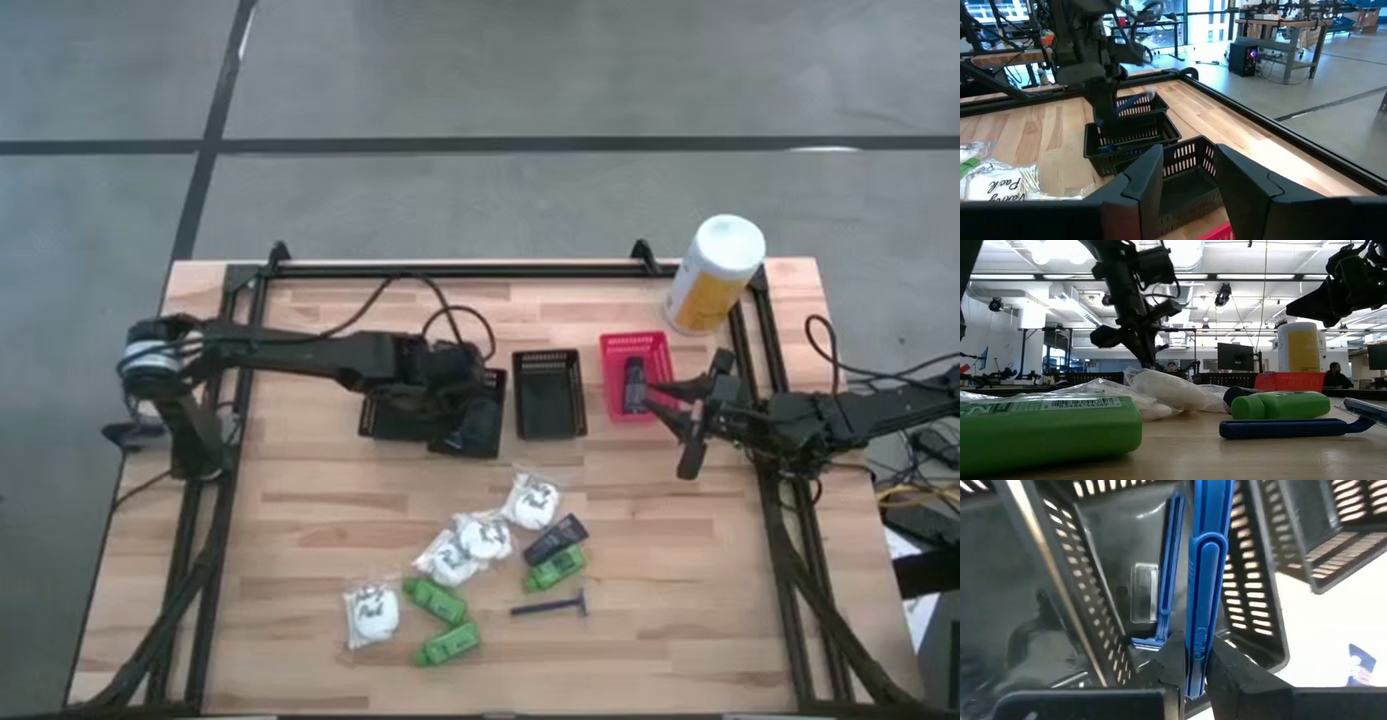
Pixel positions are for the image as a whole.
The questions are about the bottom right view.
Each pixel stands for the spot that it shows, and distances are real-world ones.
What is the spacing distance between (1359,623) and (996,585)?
33.3cm

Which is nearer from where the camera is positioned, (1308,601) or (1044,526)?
(1044,526)

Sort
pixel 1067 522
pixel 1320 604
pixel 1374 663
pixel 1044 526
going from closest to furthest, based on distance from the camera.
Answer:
pixel 1044 526
pixel 1067 522
pixel 1320 604
pixel 1374 663

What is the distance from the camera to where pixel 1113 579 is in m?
0.15

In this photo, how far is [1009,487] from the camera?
0.290 feet

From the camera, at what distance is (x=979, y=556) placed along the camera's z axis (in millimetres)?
130

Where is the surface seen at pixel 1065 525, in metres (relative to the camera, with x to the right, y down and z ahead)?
(-0.058, -0.040, 0.118)

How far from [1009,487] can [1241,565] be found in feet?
0.43

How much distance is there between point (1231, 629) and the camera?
18.4 centimetres

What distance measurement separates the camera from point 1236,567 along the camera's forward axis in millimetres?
156

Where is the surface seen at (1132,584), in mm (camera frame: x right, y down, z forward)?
(-29, -11, 158)

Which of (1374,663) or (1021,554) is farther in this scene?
(1374,663)

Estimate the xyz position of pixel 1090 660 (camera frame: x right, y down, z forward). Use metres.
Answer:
(-0.041, 0.030, 0.109)

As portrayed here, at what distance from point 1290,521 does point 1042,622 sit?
171 millimetres

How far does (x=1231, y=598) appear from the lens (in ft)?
0.57

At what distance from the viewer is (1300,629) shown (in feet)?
0.70

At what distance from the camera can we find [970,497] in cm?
12.4

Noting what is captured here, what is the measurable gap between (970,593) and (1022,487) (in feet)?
0.28

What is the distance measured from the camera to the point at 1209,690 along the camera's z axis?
87 mm

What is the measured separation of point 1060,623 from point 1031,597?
2.4 cm

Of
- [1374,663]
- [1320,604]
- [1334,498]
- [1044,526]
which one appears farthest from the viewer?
[1374,663]

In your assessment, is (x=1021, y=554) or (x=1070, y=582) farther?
(x=1021, y=554)
